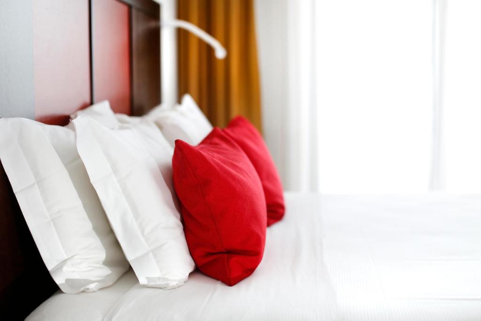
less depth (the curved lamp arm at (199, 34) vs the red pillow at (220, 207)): The red pillow.
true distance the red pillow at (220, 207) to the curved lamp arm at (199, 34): 167 centimeters.
